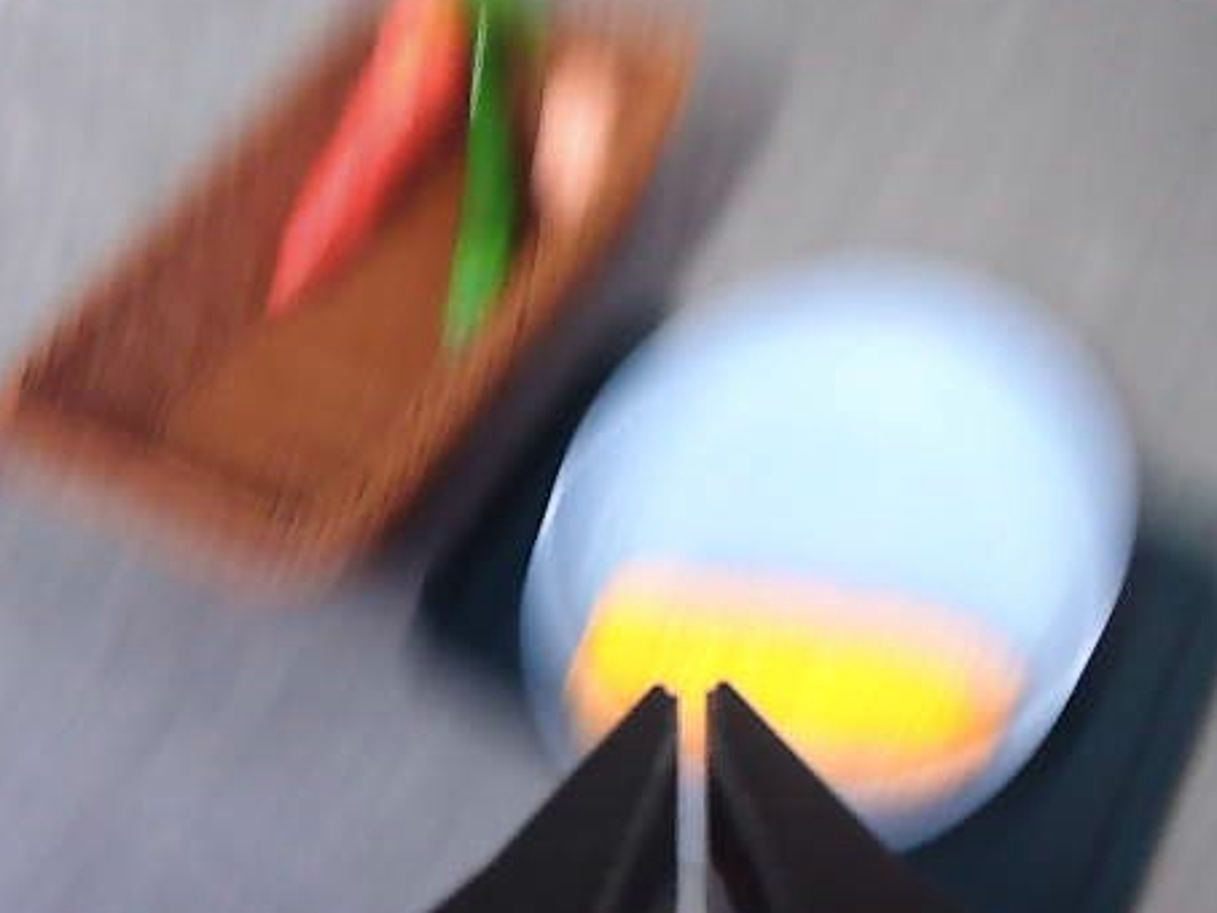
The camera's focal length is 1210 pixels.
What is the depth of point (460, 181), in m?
0.61
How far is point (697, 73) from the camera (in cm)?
64.3
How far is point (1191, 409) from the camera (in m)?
0.46
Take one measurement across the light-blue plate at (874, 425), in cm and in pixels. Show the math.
Physical span ≈ 19.4 cm
Edges: (563, 466), (1110, 605)
Span in the image = √((1110 − 563)² + (605 − 466)²) = 564 px
